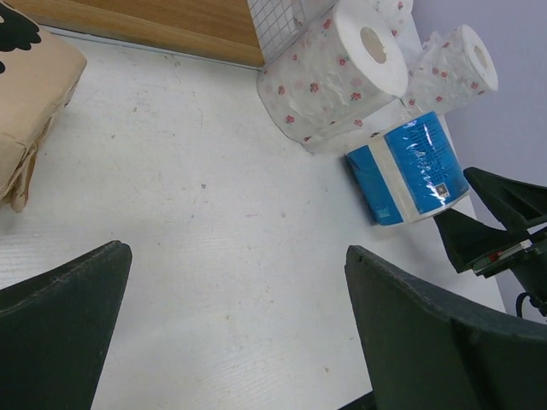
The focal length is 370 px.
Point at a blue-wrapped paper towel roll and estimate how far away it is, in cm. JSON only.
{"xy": [408, 170], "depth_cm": 39.5}
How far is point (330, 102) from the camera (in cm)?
36.2
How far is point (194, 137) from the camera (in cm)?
34.1
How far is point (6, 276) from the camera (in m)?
0.225
